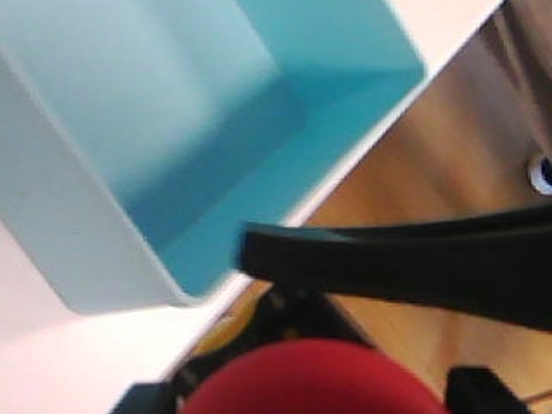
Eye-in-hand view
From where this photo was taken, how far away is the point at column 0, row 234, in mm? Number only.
429

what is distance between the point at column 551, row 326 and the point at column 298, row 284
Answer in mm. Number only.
42

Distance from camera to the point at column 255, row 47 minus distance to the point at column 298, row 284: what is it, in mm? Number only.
408

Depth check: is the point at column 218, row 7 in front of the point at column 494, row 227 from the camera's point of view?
no

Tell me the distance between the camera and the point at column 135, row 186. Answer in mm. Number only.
478

